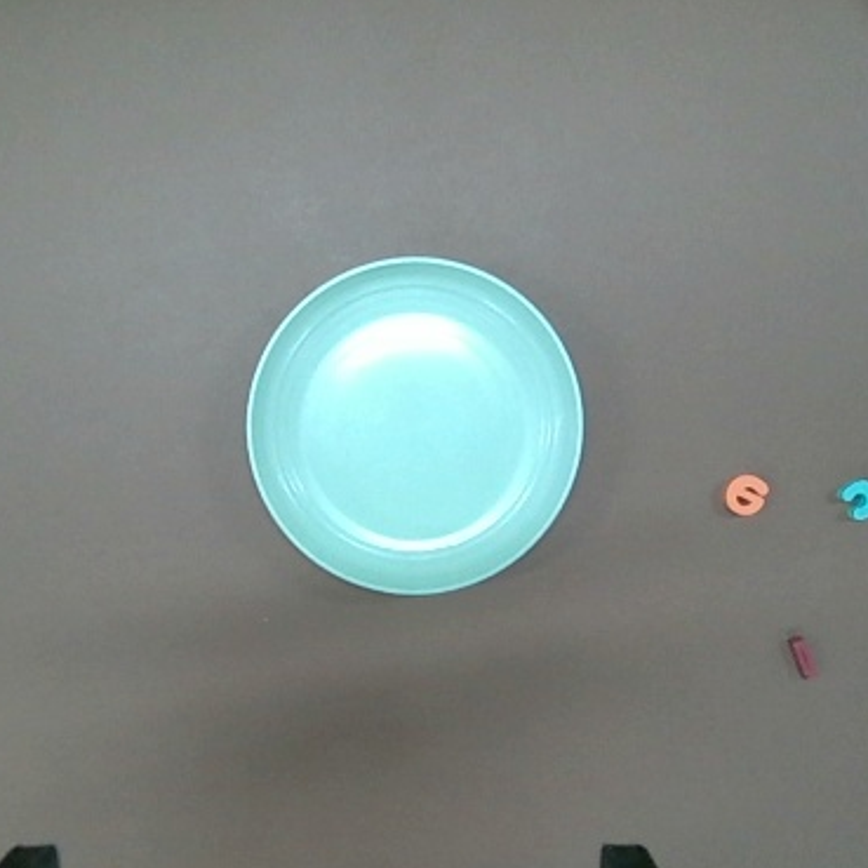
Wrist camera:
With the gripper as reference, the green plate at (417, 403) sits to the right.
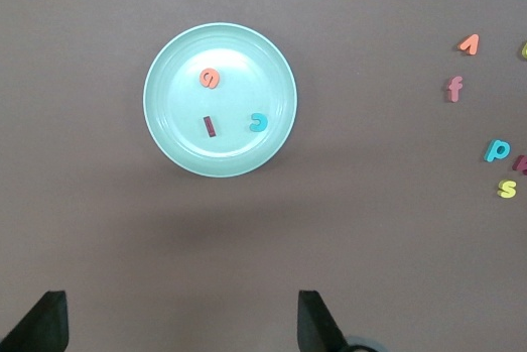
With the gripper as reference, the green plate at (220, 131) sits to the right.
